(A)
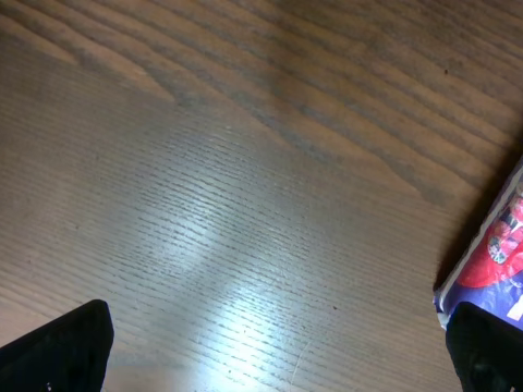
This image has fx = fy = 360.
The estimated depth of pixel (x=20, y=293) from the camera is 0.253 metres.
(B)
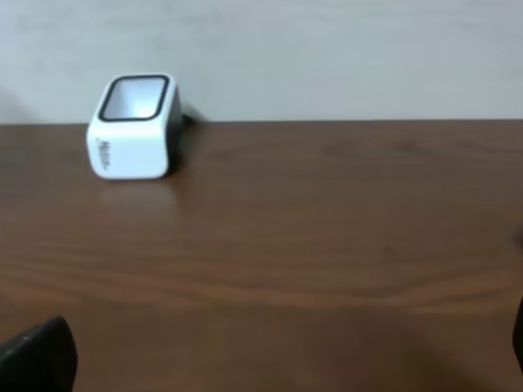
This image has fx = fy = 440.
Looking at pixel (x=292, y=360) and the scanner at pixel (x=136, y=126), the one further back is the scanner at pixel (x=136, y=126).
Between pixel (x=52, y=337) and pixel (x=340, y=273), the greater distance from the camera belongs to pixel (x=340, y=273).
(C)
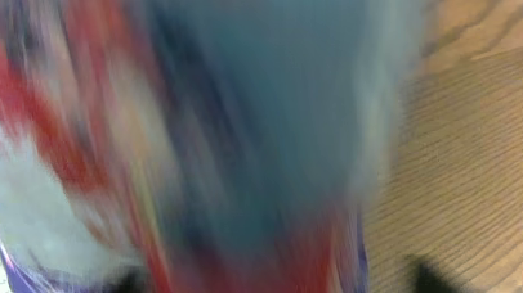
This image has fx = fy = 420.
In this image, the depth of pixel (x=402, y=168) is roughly 0.250 metres.
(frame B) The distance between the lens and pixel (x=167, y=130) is 0.486 metres.
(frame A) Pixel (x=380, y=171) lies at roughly 0.211 metres from the camera.
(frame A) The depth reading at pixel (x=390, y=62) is 0.194 metres.
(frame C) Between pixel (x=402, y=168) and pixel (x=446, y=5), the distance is 0.107 metres.
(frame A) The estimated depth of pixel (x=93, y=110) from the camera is 0.213 metres.
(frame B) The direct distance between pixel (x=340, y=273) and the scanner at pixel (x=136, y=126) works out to 0.268 metres.
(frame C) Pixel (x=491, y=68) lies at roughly 0.281 metres from the camera.
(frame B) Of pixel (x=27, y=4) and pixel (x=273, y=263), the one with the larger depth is pixel (x=27, y=4).
